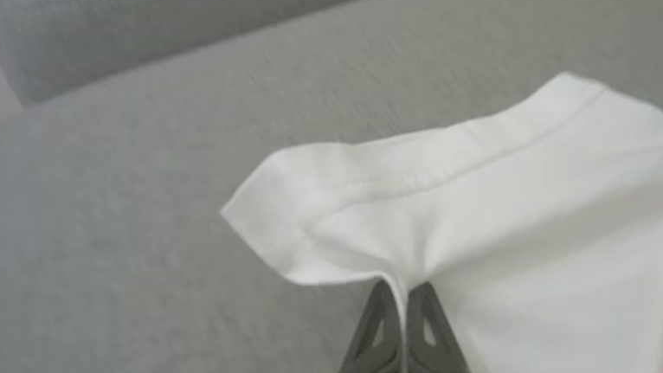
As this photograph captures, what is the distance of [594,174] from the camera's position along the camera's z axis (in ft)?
0.398

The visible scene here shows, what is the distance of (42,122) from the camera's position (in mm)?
200

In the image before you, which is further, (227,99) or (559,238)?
(227,99)

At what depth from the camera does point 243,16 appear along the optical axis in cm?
33.7

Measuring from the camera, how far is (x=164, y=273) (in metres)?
0.139

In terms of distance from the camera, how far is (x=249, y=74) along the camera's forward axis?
0.634 ft

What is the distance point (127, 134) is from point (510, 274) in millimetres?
153

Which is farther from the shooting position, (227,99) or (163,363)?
(227,99)

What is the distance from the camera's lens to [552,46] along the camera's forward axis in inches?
6.71

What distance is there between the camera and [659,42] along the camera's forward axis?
6.33 inches

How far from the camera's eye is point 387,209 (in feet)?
0.420

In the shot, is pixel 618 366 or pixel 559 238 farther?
pixel 559 238

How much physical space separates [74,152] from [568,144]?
7.22 inches

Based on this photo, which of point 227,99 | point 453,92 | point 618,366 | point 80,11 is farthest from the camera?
point 80,11

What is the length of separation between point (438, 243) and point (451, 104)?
2.58 inches

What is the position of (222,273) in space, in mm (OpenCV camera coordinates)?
(-33, 27, 134)

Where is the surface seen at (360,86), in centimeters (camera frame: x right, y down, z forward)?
(1.2, -3.9, 17.5)

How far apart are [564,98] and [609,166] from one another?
3.6 cm

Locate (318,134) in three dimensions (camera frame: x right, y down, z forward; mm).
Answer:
(-4, -19, 163)

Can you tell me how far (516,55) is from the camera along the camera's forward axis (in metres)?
0.170

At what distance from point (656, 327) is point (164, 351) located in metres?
0.136

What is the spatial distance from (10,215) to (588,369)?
0.646 ft

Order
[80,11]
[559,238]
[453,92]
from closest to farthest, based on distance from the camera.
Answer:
[559,238] → [453,92] → [80,11]
